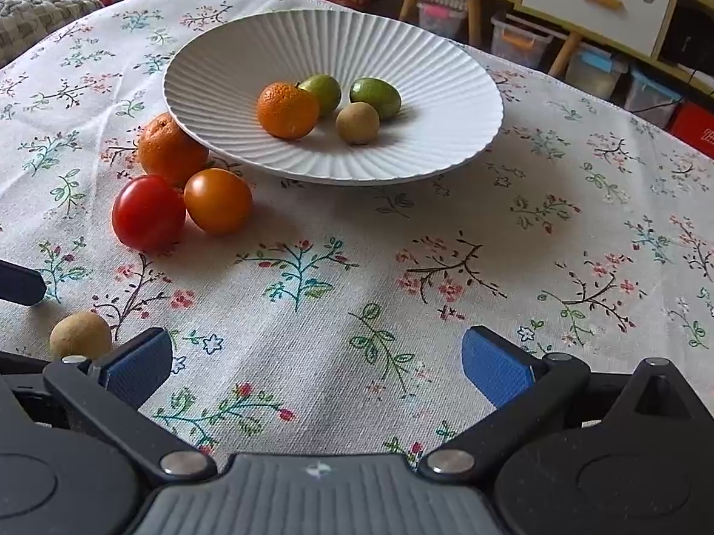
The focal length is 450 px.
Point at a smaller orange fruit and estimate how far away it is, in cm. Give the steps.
Pixel: (218, 202)
Endpoints: (208, 168), (230, 233)
Span in pixels = √((230 - 208)² + (233 - 168)²) = 69 px
Real span ≈ 3.4 cm
Distance from the camera = focal length · real span / span in pixels = 450 · 3.4 / 69 = 22.2 cm
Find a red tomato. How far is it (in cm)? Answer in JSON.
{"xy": [149, 212], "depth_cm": 20.1}
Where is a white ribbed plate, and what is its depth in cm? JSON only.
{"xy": [418, 68], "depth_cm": 30.4}
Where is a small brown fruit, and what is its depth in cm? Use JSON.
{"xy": [81, 335], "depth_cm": 15.8}
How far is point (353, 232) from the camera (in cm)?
22.4
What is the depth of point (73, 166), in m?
0.255
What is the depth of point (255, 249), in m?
0.216
